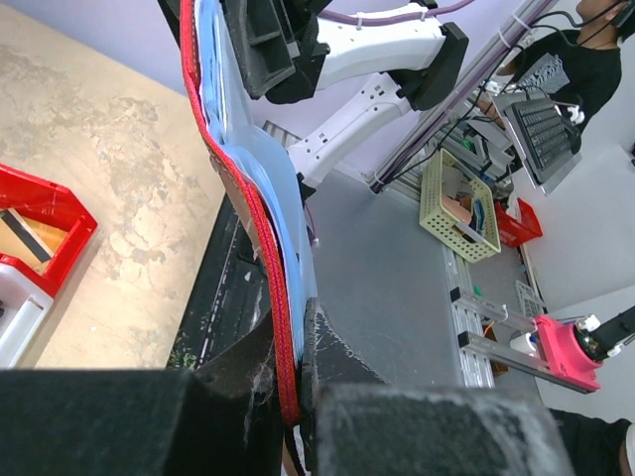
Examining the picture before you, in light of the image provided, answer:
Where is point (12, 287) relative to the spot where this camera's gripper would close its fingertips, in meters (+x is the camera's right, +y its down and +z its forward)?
(-0.318, 0.023, 0.252)

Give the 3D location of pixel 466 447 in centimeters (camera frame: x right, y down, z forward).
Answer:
(1.1, 1.6, 3.0)

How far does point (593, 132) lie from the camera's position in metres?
2.823

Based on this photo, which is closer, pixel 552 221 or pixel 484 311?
pixel 484 311

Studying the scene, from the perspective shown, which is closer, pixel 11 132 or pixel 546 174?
pixel 11 132

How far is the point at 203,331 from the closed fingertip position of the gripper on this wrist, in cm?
44.2

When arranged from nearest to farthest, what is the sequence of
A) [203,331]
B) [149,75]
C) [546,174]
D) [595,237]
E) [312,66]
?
1. [312,66]
2. [203,331]
3. [546,174]
4. [149,75]
5. [595,237]

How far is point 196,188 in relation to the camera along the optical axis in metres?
0.682

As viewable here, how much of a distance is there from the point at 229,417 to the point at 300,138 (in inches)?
36.30

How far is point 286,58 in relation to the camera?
237 mm

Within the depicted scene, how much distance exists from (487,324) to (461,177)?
430 millimetres

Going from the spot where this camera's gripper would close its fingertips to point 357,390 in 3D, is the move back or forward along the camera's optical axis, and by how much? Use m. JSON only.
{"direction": "back", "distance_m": 0.115}

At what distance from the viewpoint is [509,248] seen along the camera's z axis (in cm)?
316.7

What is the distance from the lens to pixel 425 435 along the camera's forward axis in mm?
30

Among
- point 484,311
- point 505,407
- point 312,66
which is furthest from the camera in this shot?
point 484,311

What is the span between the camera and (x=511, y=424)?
31mm

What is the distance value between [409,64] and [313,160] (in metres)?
0.188

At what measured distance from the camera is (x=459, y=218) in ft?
3.104

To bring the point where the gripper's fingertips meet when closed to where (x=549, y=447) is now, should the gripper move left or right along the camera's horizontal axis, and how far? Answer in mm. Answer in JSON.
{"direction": "right", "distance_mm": 26}

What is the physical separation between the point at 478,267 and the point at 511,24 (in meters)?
2.229

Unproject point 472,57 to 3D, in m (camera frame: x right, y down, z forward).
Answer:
(0.293, -0.360, 0.746)

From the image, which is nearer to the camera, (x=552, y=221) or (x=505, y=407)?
(x=505, y=407)

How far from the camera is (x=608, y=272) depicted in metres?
2.538

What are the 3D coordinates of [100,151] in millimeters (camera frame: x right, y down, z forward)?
(-359, -146, 619)

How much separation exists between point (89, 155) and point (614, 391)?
262.6cm

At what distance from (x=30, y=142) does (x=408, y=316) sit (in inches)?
27.78

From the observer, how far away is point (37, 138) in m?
0.572
